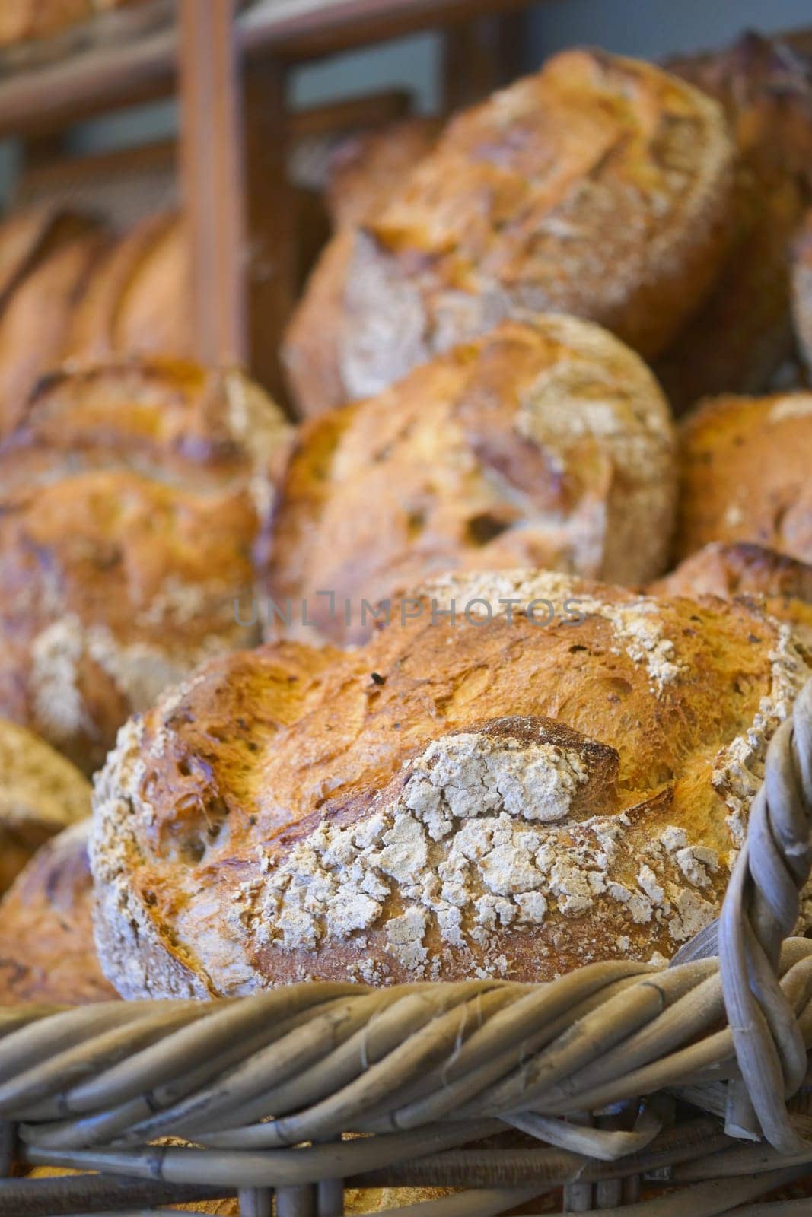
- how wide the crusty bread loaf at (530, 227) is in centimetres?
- The crusty bread loaf at (530, 227) has a width of 15.9 centimeters.
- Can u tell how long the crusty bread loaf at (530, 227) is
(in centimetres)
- The maximum extent of the crusty bread loaf at (530, 227) is roughly 26.0 centimeters.
